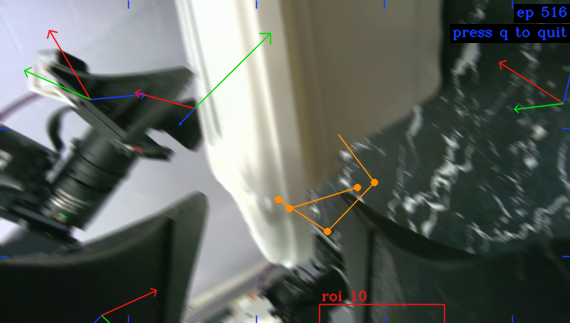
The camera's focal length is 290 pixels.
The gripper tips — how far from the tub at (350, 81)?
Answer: 7.9 cm
